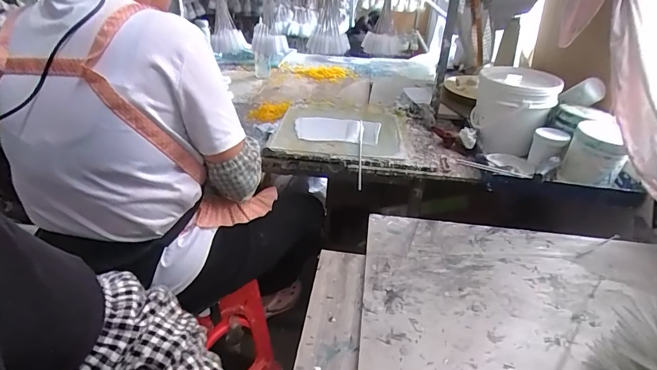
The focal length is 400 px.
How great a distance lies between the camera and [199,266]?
0.695 metres

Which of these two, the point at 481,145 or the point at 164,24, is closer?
the point at 164,24

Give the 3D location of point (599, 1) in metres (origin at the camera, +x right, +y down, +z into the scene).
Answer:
(0.558, -0.377, 0.822)

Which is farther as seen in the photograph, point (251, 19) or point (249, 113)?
point (251, 19)

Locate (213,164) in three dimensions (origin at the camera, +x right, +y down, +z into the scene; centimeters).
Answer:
(-20.1, -3.5, 69.8)

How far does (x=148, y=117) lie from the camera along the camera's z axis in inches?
22.85

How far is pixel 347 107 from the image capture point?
1225mm

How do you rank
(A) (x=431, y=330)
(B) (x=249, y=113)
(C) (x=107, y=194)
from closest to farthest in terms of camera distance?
(A) (x=431, y=330) < (C) (x=107, y=194) < (B) (x=249, y=113)

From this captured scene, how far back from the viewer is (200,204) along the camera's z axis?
73.4 cm

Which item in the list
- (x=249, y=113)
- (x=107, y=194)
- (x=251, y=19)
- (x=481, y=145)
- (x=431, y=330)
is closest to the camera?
(x=431, y=330)

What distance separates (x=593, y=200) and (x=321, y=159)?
606mm

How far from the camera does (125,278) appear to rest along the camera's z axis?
1.197ft

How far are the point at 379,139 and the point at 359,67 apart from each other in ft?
2.238

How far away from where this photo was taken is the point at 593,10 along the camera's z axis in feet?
2.768

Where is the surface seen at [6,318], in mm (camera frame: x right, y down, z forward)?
(-190, 79, 235)

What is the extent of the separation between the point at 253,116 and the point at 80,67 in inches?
25.01

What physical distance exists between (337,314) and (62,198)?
0.459 m

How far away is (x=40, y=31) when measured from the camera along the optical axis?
1.892 feet

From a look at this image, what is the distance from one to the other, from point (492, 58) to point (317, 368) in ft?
3.927

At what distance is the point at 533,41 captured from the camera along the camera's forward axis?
135.2 centimetres

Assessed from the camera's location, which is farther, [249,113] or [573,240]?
[249,113]

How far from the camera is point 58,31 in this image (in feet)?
1.840

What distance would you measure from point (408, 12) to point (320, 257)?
232.6cm
